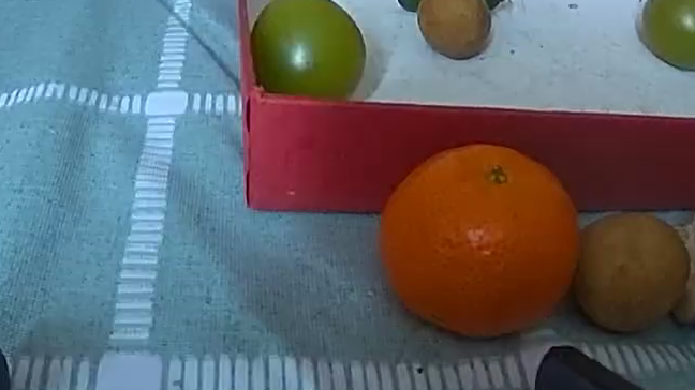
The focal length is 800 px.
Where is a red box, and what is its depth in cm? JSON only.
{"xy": [637, 139], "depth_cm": 19.4}
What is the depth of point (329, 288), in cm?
18.3
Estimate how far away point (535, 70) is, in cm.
27.1
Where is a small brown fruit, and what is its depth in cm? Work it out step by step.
Pixel: (453, 13)
Edge pixels: (417, 20), (490, 20)
Size in pixels = 490 - 417 = 73 px
Physical size ≈ 2.5 cm
Distance from the camera = focal length * physical size / size in pixels = 800 * 2.5 / 73 = 27.4 cm
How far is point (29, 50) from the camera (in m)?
0.270
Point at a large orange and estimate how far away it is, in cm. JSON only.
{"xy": [476, 236], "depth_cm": 15.6}
